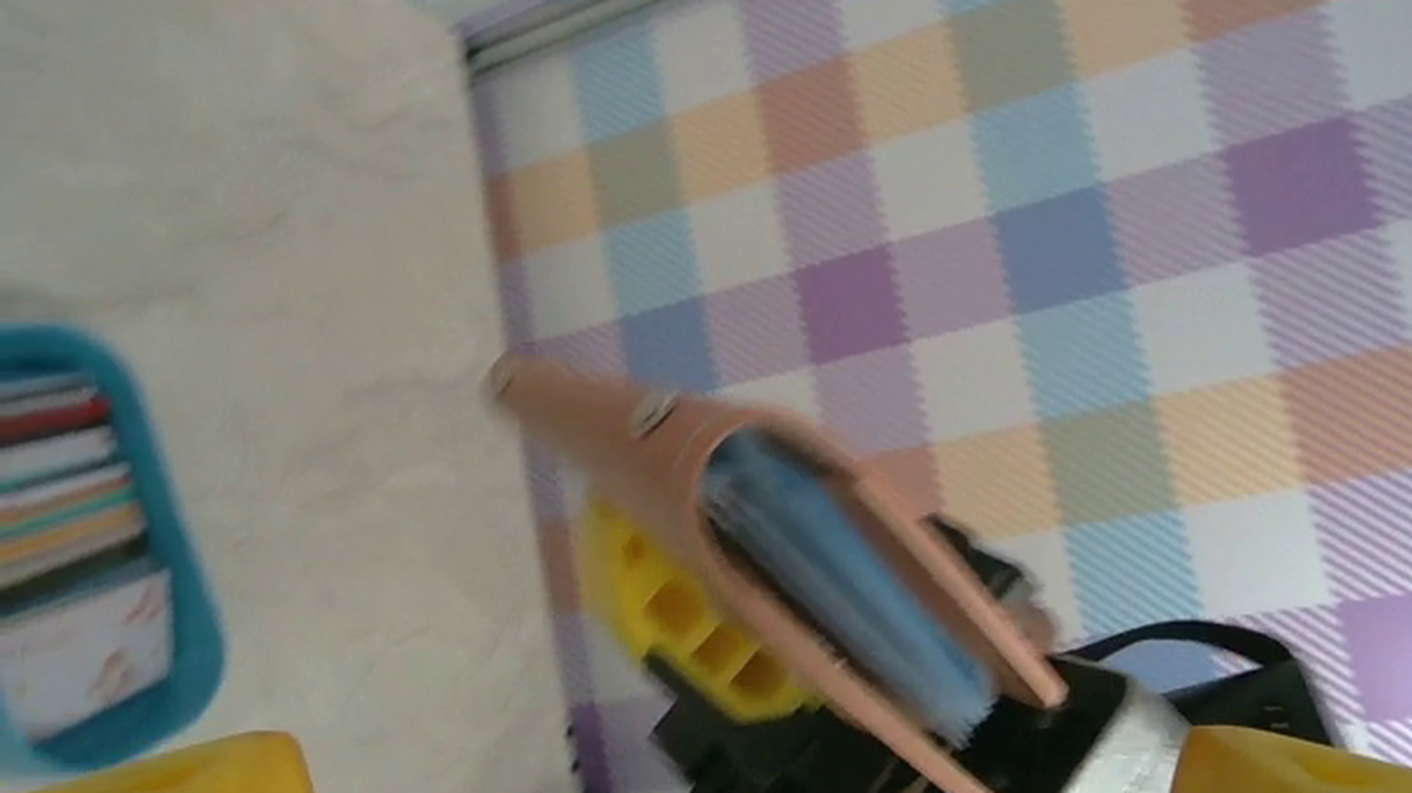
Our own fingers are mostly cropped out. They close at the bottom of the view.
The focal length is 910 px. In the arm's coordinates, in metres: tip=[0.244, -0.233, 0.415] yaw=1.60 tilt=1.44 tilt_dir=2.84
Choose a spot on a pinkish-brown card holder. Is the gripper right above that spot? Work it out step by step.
Pinkish-brown card holder: pixel (766, 546)
Going straight down, the gripper lands: left of the picture
Offset right in the picture ~ 0.004 m
Offset up in the picture ~ 0.031 m
Picture right, in the arm's axes = (cos(yaw), sin(yaw)) = (cos(1.60), sin(1.60)) = (-0.029, 1.000)
Picture up, in the arm's axes = (-sin(yaw), cos(yaw)) = (-1.000, -0.029)
Move = offset right * picture right + offset up * picture up = 0.004 * (-0.029, 1.000) + 0.031 * (-1.000, -0.029) = (-0.031, 0.003) m
Target = tip + move = (0.244, -0.233) + (-0.031, 0.003) = (0.213, -0.230) m
Length of the move = sqrt((-0.031)**2 + 0.003**2) = 0.031 m
Lined up (within 0.02 m)? 0.031 >= 0.02, so no
